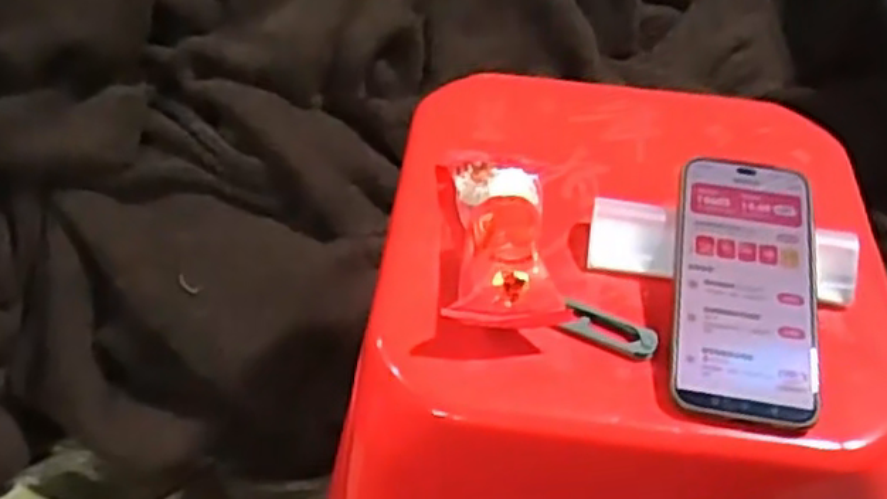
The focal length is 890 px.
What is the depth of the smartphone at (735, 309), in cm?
48.7
